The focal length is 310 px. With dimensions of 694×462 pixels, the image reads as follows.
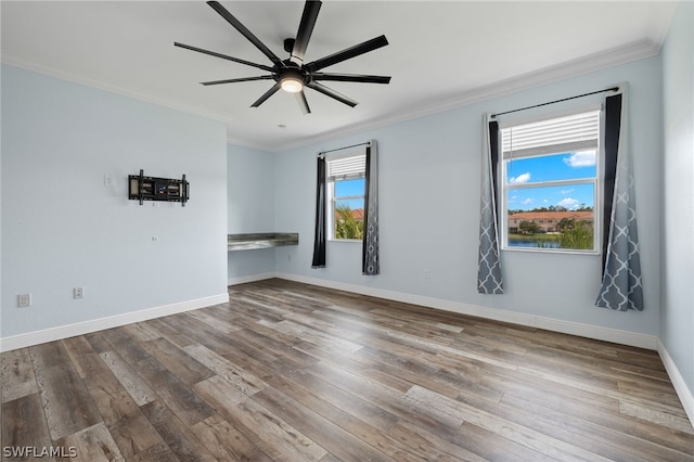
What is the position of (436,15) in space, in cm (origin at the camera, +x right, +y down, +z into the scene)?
(68, -164, 234)

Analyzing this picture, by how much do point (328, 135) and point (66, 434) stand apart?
4852 millimetres

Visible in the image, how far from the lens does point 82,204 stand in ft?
10.8

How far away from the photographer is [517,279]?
11.6 feet

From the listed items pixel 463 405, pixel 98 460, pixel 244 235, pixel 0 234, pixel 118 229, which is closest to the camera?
pixel 98 460

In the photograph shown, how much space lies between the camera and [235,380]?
7.61ft

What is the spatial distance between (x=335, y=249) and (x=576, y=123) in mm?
3779

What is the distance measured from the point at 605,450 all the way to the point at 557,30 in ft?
9.77

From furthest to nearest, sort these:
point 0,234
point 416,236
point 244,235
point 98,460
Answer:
point 244,235 > point 416,236 > point 0,234 > point 98,460

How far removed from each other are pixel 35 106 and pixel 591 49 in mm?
5339

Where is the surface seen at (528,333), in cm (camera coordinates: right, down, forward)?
(193, 109, 326)

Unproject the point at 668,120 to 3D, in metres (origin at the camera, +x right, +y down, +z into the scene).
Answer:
(2.56, -0.87, 2.44)

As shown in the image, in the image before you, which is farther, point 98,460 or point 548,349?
point 548,349

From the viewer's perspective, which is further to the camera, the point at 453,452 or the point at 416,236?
the point at 416,236

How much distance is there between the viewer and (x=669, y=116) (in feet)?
7.91

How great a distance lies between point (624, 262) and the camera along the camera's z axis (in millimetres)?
2824

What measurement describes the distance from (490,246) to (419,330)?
4.22 ft

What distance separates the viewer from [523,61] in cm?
302

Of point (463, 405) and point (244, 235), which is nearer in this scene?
point (463, 405)

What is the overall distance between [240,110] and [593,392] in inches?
188

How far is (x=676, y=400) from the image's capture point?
6.64ft

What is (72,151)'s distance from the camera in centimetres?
323

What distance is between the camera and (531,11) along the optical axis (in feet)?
7.57
